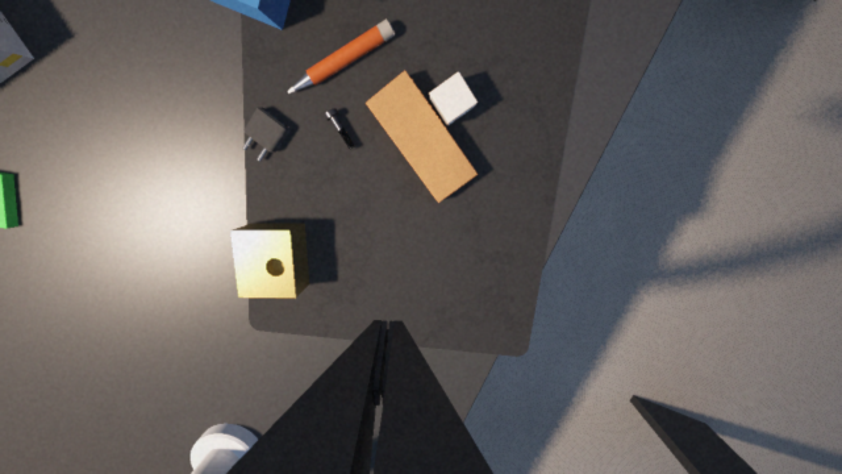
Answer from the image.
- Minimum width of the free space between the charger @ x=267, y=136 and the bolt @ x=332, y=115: 42 mm
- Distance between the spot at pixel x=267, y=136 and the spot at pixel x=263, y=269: 142 mm
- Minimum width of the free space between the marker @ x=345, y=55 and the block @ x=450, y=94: 69 mm
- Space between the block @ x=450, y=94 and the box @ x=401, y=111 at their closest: 4 mm
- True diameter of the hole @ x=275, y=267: 21 mm
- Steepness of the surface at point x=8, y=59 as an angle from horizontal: 89°
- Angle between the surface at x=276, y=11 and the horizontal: 90°
